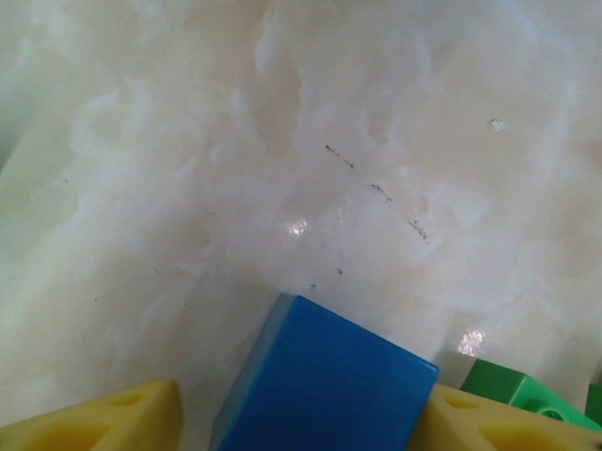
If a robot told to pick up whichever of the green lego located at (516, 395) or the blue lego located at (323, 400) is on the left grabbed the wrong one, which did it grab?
The green lego

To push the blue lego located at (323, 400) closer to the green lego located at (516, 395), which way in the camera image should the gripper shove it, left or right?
Right

